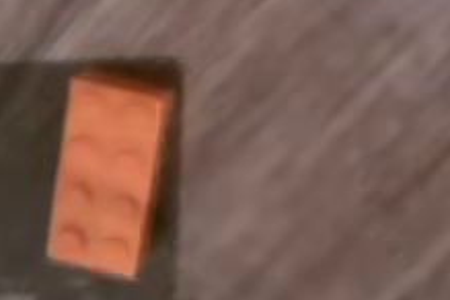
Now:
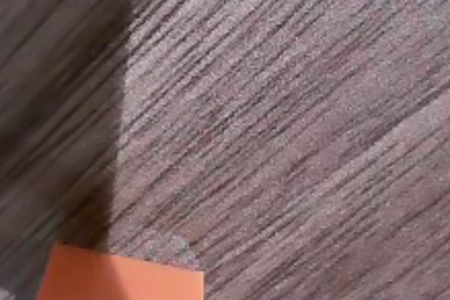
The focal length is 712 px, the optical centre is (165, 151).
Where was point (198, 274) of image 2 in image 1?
[159, 121]
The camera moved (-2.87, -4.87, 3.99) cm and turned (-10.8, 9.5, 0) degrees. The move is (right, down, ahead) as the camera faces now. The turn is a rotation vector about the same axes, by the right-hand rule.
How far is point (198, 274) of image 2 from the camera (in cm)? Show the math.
In image 1: (159, 121)
Lens distortion: small
With the camera's turn undone = (159, 121) rotated by (10.8, -9.5, 0) degrees = (38, -18)
Disparity in y = -18 - 274 = -292 px
Pixels from centre = -18 - 151 = -169 px
Depth = (focal length * move down - pixels from centre * move ahead) / disparity = (712 * (-4.87) - (-169) * 3.99) / (-292) = (-3467.44 - (-674.31)) / (-292) = -2793.13 / (-292) = 9.6 cm
